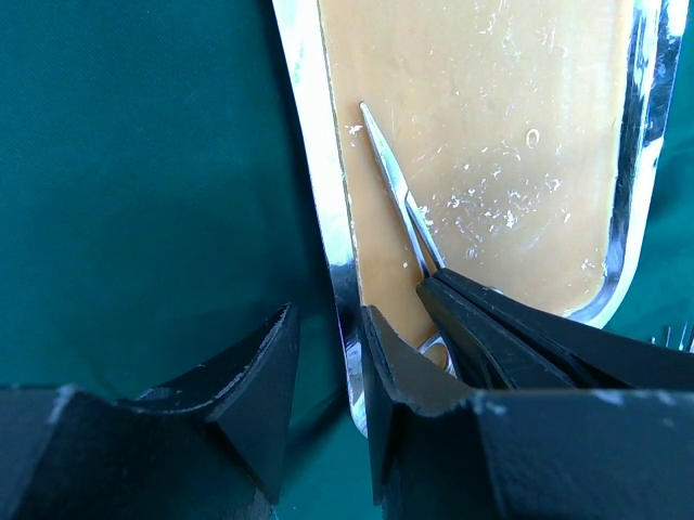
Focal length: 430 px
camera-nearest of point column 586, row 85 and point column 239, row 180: Point column 239, row 180.
